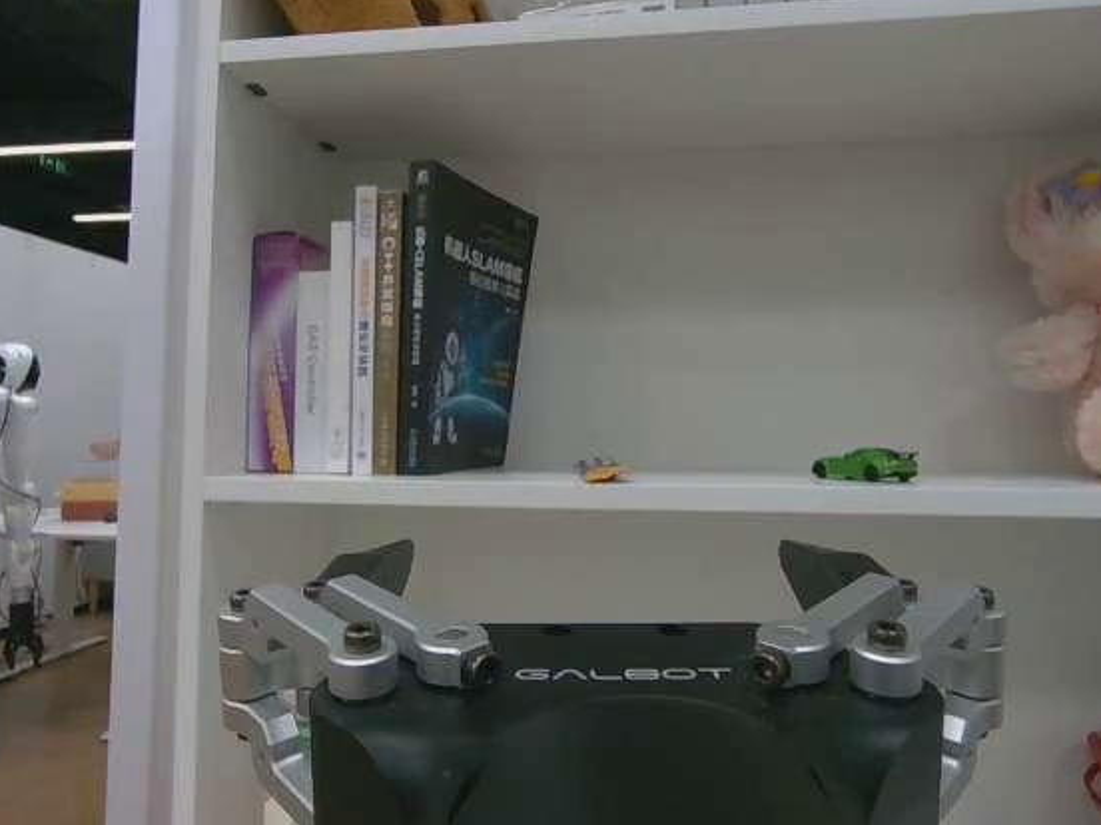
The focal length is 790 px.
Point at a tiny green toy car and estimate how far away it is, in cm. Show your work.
Position in the image: (866, 463)
Edges: (812, 465), (916, 465)
Apparent size = 916 - 812 = 104 px
Physical size ≈ 7.6 cm
Depth = focal length * physical size / apparent size = 790 * 7.6 / 104 = 57.7 cm
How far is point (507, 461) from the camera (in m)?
0.804
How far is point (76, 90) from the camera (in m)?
5.849
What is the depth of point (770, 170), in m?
0.779
